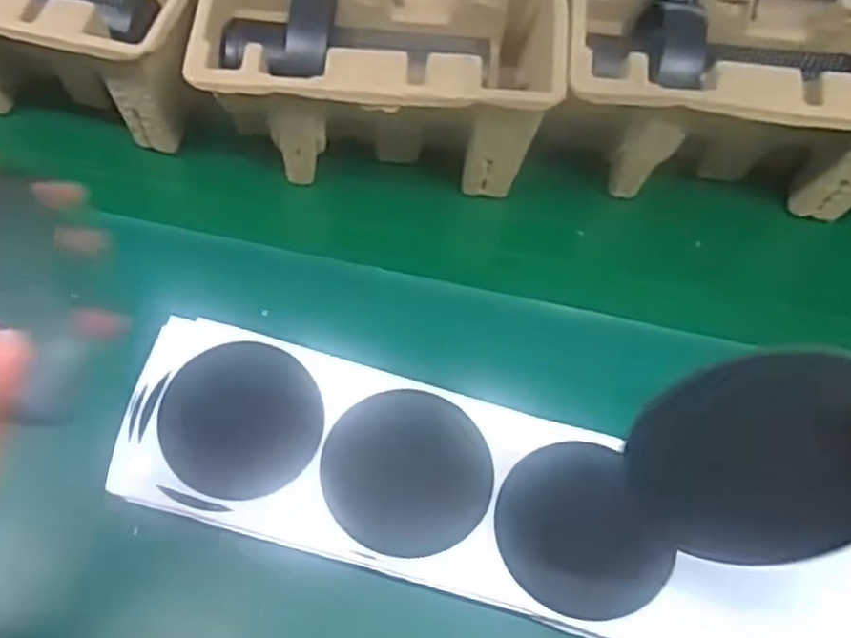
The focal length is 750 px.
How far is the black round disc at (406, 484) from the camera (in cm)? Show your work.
Opposite edges: (319, 473), (494, 473)
Actual span ≈ 9.9 cm
Span in pixels = 494 − 319 = 175 px
Depth = focal length × actual span / span in pixels = 750 × 9.9 / 175 = 42.4 cm
